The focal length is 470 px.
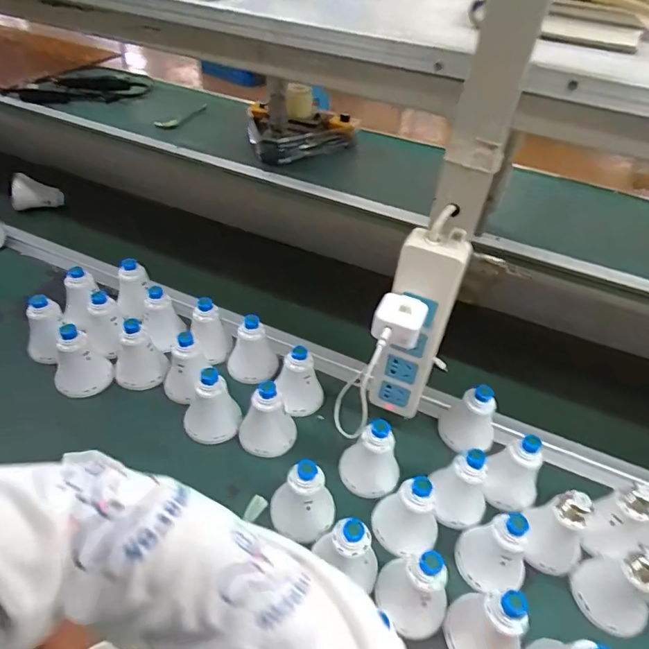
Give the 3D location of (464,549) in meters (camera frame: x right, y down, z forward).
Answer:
(0.138, 0.221, 0.464)

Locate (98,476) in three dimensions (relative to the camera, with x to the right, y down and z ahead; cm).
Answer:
(-12.4, 8.3, 25.8)

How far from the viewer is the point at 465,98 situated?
1.208 feet

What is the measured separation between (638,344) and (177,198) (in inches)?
35.62

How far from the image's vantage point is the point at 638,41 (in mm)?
418

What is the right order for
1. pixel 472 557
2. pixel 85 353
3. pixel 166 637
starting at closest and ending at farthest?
pixel 166 637
pixel 472 557
pixel 85 353

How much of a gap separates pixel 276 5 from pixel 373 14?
0.442 feet

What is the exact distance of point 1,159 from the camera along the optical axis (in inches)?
42.49

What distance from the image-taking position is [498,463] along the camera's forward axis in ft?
1.734

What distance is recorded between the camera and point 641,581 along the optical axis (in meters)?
0.404

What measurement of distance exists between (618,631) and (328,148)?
1.053 metres

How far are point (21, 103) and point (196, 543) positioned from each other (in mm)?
1557

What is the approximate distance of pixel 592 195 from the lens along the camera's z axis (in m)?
1.178

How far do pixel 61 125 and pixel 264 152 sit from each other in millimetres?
587

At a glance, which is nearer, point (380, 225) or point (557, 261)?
point (557, 261)

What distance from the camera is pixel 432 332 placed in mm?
471

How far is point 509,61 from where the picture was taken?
0.339 meters

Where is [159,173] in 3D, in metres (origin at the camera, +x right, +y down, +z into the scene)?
(-0.352, -0.322, 1.009)

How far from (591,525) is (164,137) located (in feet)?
3.964

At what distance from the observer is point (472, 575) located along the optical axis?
1.482ft

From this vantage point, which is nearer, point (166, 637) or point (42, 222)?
point (166, 637)

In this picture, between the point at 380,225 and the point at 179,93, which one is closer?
the point at 380,225

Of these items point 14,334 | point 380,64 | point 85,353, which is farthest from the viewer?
point 14,334
